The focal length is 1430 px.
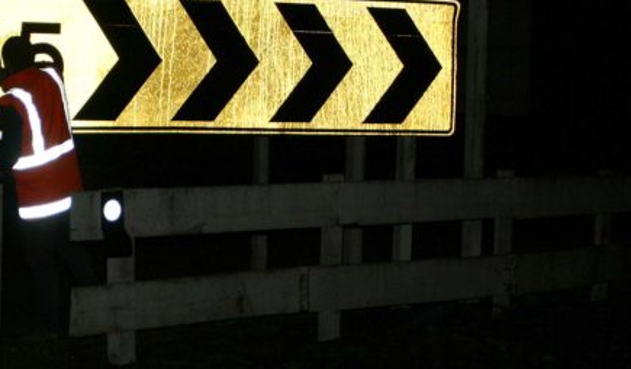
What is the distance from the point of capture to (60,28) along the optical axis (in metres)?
8.98

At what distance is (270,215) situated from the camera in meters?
9.14

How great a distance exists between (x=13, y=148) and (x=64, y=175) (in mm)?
362

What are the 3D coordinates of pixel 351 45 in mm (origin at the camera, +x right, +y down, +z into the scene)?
(255, -974, 10013)

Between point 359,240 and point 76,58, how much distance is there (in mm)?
2439

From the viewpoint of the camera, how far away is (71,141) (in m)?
8.77

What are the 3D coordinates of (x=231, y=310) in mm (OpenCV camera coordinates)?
(-517, 772, 8801)

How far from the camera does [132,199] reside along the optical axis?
8.49 m

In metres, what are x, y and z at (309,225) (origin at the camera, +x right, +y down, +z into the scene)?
(-0.04, 0.27, 9.38)

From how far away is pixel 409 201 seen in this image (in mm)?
9851

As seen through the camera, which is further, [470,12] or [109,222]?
[470,12]

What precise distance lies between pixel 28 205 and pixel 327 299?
2000mm

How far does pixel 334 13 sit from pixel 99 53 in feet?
5.62

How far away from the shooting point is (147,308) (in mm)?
8412

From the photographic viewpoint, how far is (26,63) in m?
8.66

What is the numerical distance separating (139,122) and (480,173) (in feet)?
9.07

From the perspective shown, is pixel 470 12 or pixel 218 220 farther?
pixel 470 12

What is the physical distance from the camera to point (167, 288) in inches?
335

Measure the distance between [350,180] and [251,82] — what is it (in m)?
0.96

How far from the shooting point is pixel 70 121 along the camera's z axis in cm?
897

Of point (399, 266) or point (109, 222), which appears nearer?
point (109, 222)
